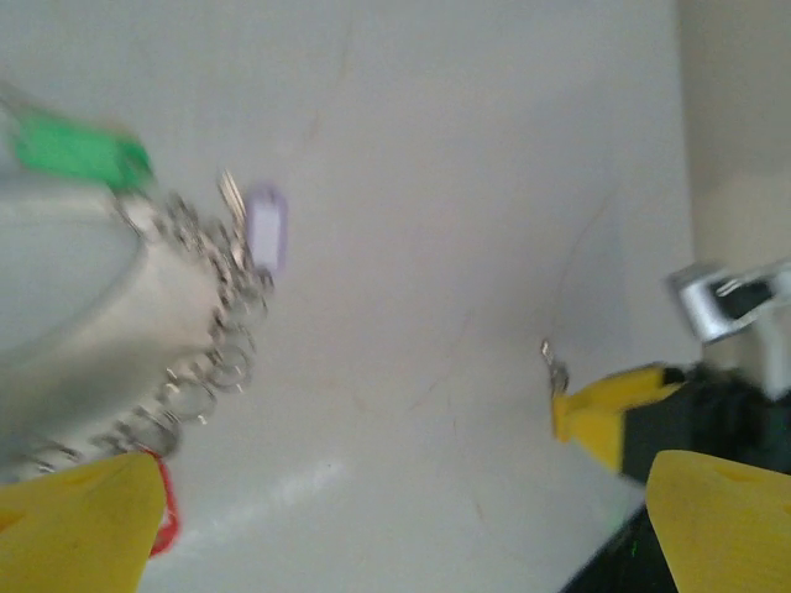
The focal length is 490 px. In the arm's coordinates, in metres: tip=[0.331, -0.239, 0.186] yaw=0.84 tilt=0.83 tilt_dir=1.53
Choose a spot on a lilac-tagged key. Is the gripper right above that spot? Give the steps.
Lilac-tagged key: pixel (265, 203)
Going straight down, the gripper lands at: (170, 385)
Gap right in the image ≈ 0.045 m
Gap up in the image ≈ 0.090 m
Image right, in the arm's axes = (cos(yaw), sin(yaw)) = (cos(0.84), sin(0.84)) = (0.667, 0.745)
Image up, in the arm's axes = (-sin(yaw), cos(yaw)) = (-0.745, 0.667)
Move = gap right × image right + gap up × image up = 0.045 × (0.667, 0.745) + 0.090 × (-0.745, 0.667) = (-0.037, 0.094) m
Goal = tip + move = (0.331, -0.239) + (-0.037, 0.094) = (0.294, -0.145) m
Length of the move = √((-0.037)² + 0.094²) = 0.101 m
Lined up (within 0.02 m)? 0.101 ≥ 0.02, so no
